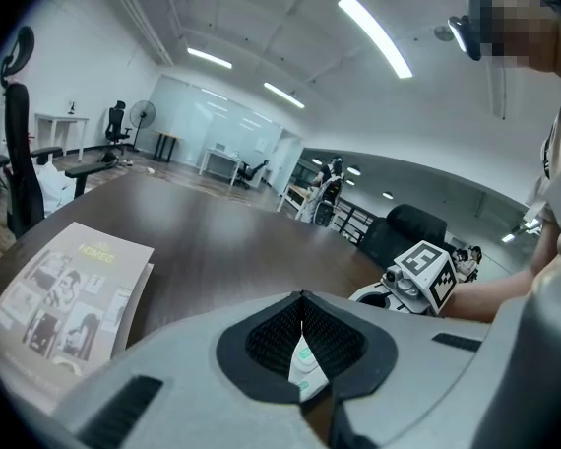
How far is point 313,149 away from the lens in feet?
14.886

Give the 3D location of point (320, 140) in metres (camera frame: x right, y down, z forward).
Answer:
(1.220, -2.673, 4.210)

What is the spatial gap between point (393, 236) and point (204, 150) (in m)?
5.078

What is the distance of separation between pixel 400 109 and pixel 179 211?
3849 mm

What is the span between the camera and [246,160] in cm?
463.5

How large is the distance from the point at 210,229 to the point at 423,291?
0.465 metres

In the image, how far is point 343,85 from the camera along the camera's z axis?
8.604 ft

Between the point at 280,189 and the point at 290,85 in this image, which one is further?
the point at 280,189

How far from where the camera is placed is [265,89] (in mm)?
3729

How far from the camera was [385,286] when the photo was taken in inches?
8.21

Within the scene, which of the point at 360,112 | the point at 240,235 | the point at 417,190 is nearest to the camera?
the point at 240,235

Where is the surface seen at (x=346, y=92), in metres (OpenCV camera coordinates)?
(1.620, -3.415, 2.805)

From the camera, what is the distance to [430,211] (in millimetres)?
3071

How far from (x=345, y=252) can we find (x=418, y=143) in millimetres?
2724

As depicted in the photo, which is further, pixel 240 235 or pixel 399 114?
pixel 399 114

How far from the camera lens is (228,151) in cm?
434.0

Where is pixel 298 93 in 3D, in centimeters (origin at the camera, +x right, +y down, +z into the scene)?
(47.4, -412.7, 372.4)

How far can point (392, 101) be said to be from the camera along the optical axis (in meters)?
2.106

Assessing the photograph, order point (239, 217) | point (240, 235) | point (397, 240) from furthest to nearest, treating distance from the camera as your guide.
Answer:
point (397, 240) > point (239, 217) > point (240, 235)

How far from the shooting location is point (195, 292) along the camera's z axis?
217 millimetres

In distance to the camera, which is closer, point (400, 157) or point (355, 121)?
point (400, 157)

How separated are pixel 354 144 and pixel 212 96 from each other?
4.267m

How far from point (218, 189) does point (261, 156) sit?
7.280 feet
